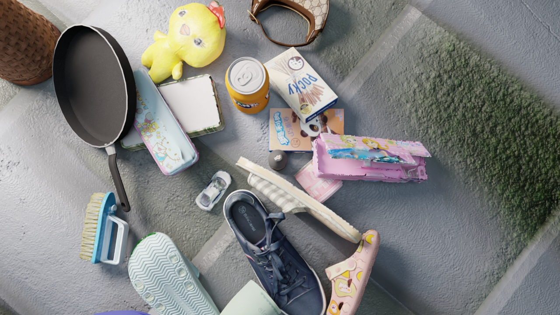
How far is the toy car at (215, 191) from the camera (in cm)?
80.2
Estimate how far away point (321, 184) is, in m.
0.75
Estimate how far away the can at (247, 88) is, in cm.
76.4
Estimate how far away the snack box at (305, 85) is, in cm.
80.4
